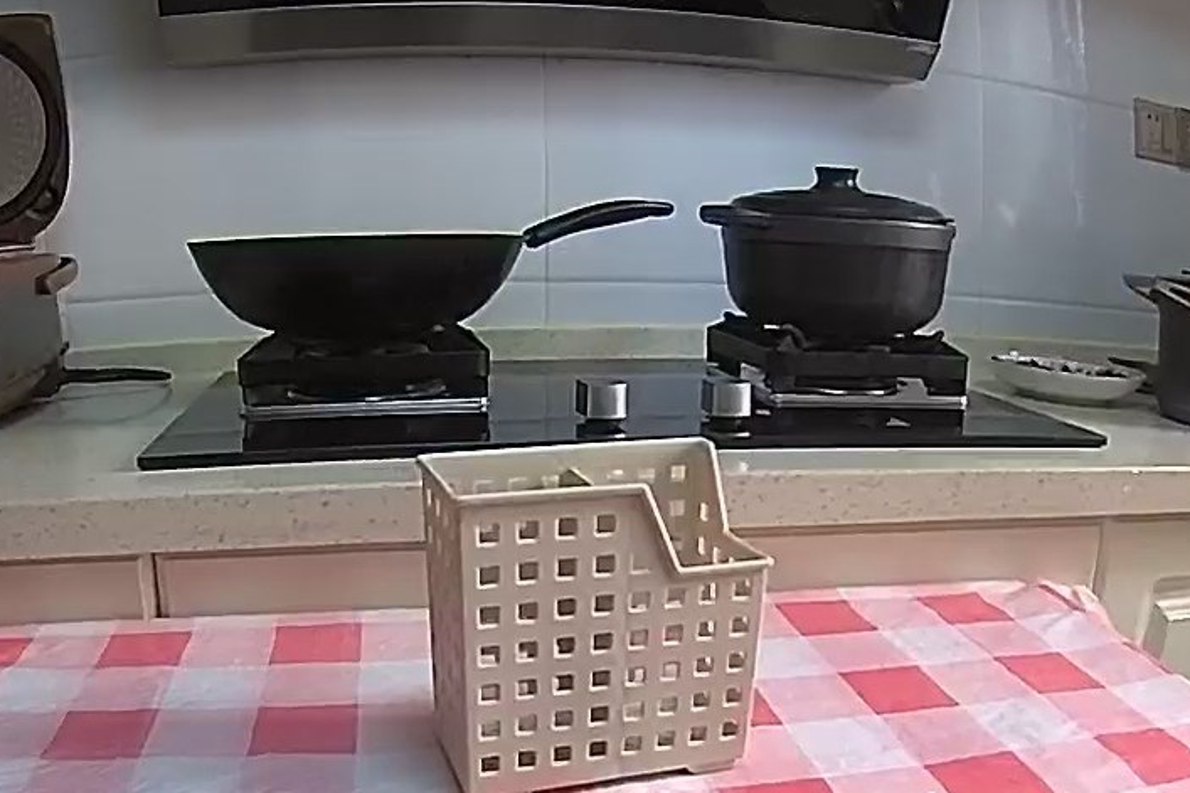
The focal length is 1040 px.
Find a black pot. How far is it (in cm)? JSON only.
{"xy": [847, 263], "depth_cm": 86.5}
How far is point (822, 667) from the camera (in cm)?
60.6
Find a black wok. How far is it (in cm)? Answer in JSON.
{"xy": [295, 285], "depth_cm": 84.5}
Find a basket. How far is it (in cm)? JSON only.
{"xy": [595, 590], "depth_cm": 44.5}
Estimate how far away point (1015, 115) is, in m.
1.20
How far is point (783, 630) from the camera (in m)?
0.66
